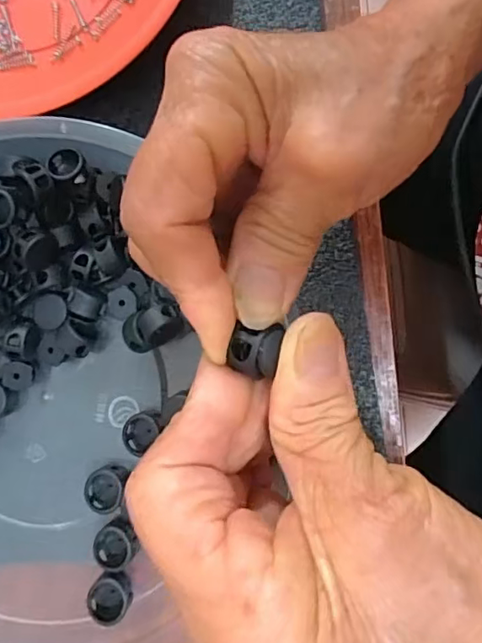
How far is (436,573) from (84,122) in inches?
7.57

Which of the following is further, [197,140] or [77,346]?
[77,346]

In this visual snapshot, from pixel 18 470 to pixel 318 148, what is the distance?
0.21 metres

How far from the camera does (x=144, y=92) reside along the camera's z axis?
237mm

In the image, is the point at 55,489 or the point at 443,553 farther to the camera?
the point at 55,489

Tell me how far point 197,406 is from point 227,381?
12 millimetres

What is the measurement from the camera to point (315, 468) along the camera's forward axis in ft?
0.44

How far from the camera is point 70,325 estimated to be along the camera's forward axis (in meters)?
0.23

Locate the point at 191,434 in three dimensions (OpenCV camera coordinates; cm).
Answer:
(-1.2, 2.6, 13.5)

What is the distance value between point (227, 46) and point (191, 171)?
0.03 metres

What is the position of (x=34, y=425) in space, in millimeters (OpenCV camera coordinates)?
(-95, 45, 249)

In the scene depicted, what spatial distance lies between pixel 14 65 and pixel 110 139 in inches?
3.36

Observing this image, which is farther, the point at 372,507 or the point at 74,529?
the point at 74,529

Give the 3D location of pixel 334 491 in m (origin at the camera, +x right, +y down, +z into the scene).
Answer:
(0.021, 0.037, 0.128)

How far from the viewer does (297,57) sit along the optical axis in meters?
0.12

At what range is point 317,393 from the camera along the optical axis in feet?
0.47

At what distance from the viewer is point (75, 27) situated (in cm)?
23.8

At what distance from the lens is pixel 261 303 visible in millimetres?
146

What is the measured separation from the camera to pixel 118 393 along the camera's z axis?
0.801 ft

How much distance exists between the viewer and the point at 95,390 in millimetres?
246
